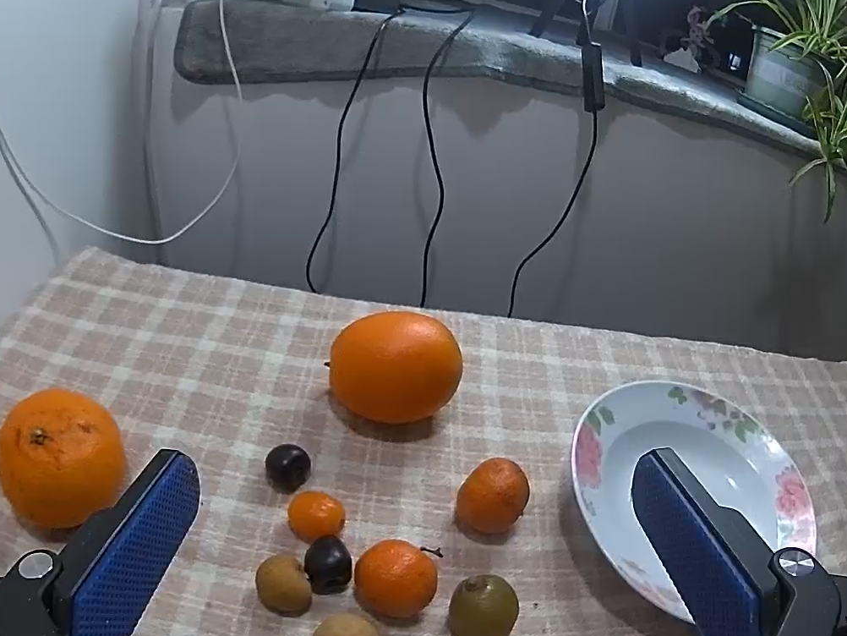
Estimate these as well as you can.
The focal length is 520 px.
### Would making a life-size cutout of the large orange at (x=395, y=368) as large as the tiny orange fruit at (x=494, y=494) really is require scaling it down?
yes

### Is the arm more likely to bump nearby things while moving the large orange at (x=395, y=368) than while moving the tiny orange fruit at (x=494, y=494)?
yes

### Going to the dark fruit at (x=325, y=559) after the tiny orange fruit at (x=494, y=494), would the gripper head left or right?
left

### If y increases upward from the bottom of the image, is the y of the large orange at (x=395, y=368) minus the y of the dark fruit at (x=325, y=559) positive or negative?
positive

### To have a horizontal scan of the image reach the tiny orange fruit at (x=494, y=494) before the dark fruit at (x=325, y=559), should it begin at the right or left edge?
right

